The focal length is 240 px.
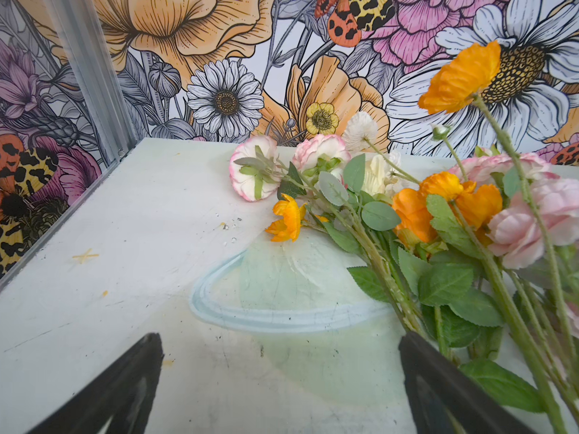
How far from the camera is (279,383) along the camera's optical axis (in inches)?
7.09

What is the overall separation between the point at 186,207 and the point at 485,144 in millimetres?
534

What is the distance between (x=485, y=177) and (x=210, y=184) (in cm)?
34.3

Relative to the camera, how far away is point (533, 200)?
175 mm

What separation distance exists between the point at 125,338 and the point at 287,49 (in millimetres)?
392

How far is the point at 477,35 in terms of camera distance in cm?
35.7

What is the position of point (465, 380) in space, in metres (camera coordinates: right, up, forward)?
(0.049, -0.042, 0.071)

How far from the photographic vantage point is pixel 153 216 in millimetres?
288

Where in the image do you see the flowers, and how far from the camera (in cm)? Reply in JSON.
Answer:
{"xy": [432, 225], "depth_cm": 23.4}

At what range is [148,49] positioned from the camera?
0.36m

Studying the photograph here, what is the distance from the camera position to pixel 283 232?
24.4 cm

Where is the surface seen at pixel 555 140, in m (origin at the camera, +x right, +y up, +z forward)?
(0.490, 0.133, 0.463)

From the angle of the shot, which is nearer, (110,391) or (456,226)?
(110,391)

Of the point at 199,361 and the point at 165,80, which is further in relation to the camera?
the point at 165,80

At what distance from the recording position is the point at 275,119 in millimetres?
431

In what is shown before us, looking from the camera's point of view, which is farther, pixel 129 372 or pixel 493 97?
pixel 493 97

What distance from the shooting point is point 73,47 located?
12.66 inches

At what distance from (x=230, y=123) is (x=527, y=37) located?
0.47 meters
